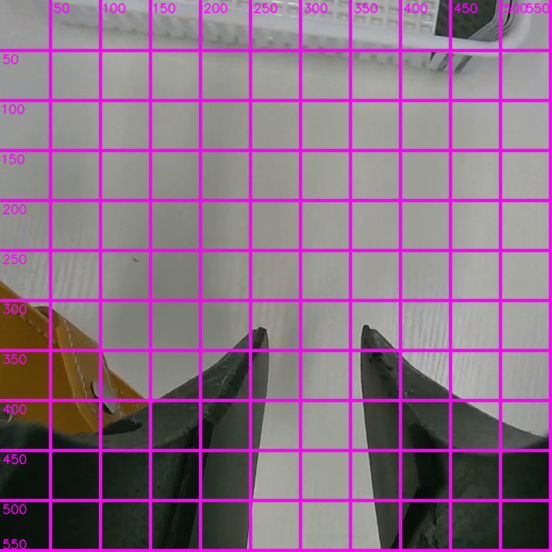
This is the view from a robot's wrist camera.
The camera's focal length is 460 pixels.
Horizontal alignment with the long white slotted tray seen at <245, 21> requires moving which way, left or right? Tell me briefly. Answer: Should be left.
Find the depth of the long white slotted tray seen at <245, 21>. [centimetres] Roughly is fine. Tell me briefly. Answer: 22 centimeters or so.
